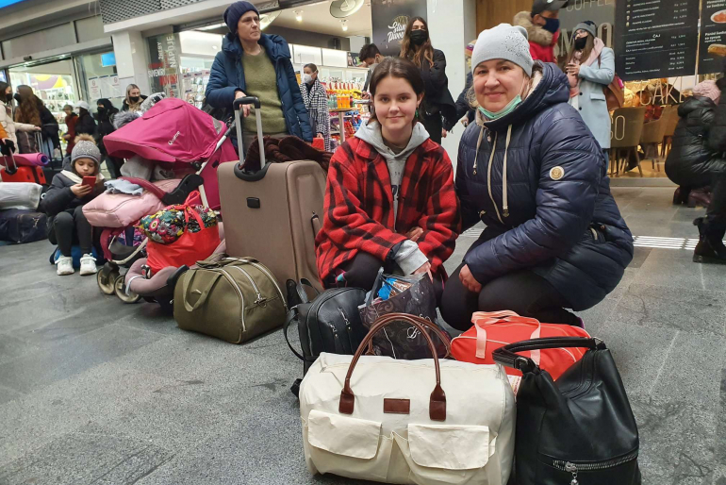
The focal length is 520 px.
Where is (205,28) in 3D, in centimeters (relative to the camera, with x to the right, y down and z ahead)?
(-275, -372, 907)

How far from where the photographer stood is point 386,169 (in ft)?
7.08

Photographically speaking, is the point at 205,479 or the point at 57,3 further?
the point at 57,3

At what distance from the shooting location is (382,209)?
219 centimetres

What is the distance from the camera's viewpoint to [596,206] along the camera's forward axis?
1891mm

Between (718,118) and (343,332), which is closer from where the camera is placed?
(343,332)

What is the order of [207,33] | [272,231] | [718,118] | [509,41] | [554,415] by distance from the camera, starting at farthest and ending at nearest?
[207,33] → [718,118] → [272,231] → [509,41] → [554,415]

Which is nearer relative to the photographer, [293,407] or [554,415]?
[554,415]

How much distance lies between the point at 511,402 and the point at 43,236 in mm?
5897

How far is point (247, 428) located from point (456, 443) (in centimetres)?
80

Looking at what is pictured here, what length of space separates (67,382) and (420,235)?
1.61 m

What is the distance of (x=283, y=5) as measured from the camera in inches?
304

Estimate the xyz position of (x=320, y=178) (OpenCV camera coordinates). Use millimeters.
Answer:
(-223, -331, 2709)

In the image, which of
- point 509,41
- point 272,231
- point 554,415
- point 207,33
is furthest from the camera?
point 207,33

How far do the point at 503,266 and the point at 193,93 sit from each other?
8.85 meters

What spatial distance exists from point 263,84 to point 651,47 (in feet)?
14.7

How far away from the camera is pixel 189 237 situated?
2.89 m

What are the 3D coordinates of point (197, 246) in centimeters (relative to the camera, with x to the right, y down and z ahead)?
(-93, 2, 293)

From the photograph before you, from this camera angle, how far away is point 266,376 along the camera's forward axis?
6.94 ft

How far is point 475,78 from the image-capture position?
6.16 ft

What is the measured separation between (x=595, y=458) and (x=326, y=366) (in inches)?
27.5

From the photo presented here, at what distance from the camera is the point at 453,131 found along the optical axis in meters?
6.12

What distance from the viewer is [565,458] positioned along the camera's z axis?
117 cm
